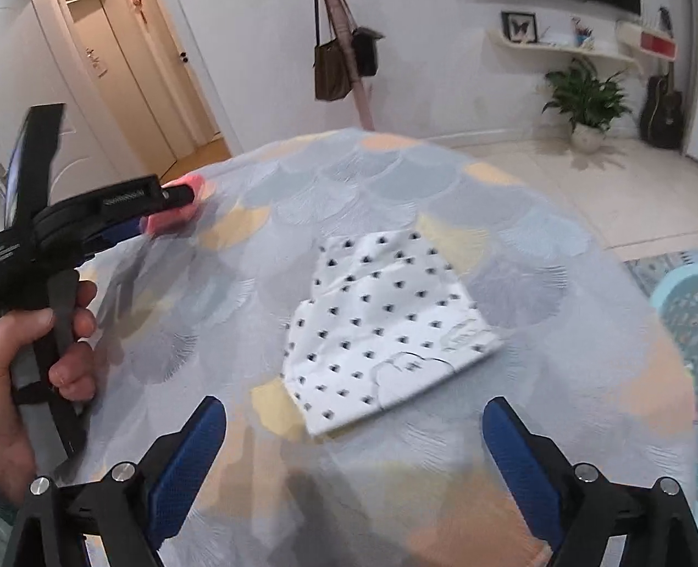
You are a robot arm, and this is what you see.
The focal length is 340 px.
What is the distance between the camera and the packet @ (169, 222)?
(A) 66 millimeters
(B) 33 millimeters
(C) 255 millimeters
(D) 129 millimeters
(C) 255 millimeters
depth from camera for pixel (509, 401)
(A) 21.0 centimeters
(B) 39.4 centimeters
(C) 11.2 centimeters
(C) 11.2 centimeters
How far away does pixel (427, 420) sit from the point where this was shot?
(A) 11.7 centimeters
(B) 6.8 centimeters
(A) 11.7 centimeters
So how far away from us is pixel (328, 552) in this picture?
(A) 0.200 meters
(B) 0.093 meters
(B) 0.093 meters
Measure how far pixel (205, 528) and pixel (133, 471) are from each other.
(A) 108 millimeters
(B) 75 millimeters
(B) 75 millimeters
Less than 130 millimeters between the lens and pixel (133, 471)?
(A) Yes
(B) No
(A) Yes
